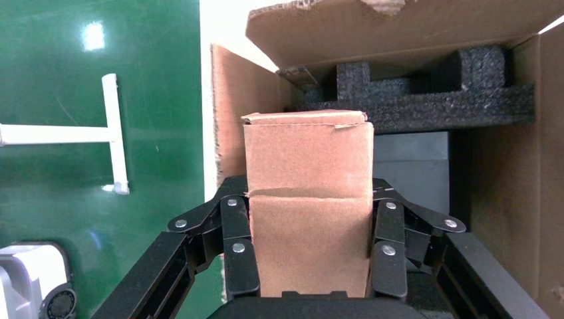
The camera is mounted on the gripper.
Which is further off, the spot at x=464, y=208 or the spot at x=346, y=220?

The spot at x=464, y=208 is more distant.

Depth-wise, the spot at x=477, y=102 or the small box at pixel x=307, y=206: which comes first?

Closer: the small box at pixel x=307, y=206

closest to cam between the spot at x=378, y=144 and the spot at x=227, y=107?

Closer: the spot at x=227, y=107

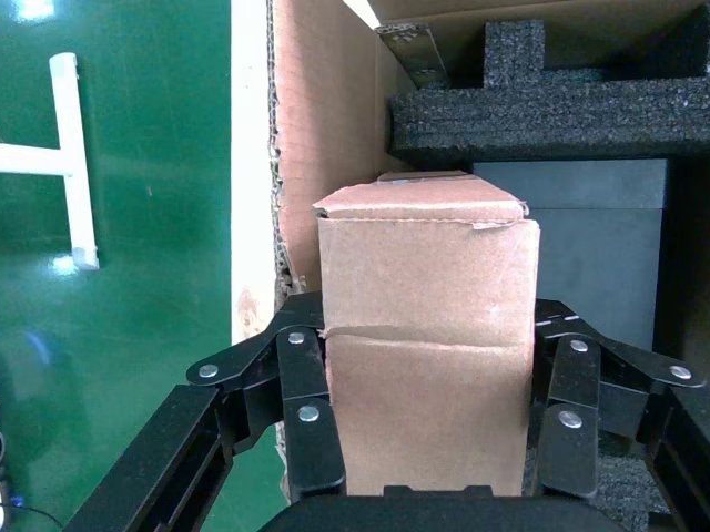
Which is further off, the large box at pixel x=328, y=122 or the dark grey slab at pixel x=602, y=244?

The dark grey slab is more distant.

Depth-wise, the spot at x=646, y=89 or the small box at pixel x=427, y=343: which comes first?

Closer: the small box at pixel x=427, y=343

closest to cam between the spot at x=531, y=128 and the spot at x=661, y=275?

Closer: the spot at x=531, y=128

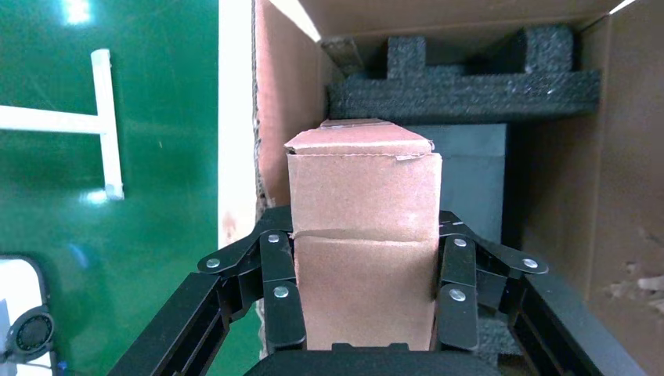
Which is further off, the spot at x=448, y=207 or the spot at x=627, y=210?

The spot at x=448, y=207 is more distant.

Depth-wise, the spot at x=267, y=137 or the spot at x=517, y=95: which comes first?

Closer: the spot at x=267, y=137

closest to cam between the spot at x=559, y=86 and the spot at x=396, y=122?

Closer: the spot at x=559, y=86

